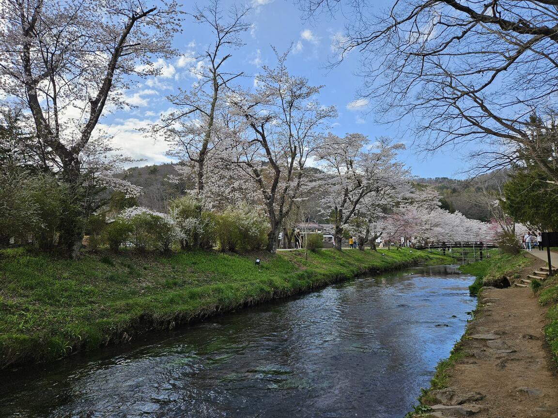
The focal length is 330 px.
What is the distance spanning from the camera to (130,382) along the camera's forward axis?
18.8 feet

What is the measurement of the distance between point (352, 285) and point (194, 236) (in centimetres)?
900

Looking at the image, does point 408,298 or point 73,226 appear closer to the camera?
point 73,226

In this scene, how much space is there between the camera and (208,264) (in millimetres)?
14867

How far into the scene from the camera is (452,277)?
22.2m

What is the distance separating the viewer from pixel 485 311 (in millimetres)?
8797

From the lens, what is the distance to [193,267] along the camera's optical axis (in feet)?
46.0

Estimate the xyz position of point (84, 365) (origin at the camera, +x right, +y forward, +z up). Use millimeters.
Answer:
(-3833, 6430, -3098)

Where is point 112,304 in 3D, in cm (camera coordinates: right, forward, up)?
(-434, 852, -250)

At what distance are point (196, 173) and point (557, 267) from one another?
703 inches

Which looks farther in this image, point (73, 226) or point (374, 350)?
point (73, 226)

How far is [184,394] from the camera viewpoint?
527 centimetres

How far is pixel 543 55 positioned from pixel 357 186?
2169 centimetres

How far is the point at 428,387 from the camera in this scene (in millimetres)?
5340

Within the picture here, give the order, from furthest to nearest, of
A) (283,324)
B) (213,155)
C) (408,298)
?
1. (213,155)
2. (408,298)
3. (283,324)

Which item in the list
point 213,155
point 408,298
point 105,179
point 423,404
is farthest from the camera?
point 213,155

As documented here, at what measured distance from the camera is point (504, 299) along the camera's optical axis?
32.9ft

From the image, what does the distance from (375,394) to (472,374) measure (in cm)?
146

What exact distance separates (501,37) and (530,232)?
88.9 feet

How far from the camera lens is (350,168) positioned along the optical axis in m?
27.8

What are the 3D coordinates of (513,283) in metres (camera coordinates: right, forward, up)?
(9.62, 13.41, -3.06)

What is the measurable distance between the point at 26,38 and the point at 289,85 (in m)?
13.1

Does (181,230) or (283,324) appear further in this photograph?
(181,230)
